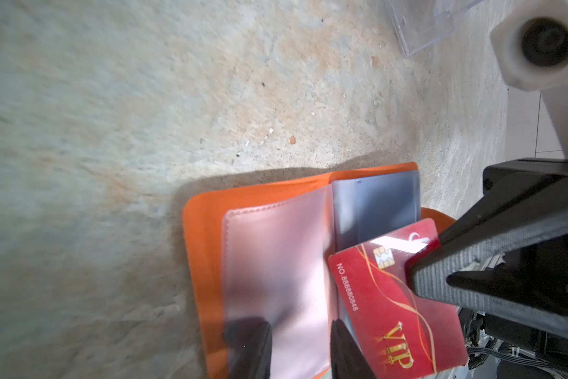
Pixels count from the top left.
How far should the hand move laterally to line up with the red card at (387,310)? Use inches. No need to be exact. Leave out the unit. Count right as positive.
Answer: 2
On which side, left or right, of the fingers is the open holder at (198,242)?
Answer: left
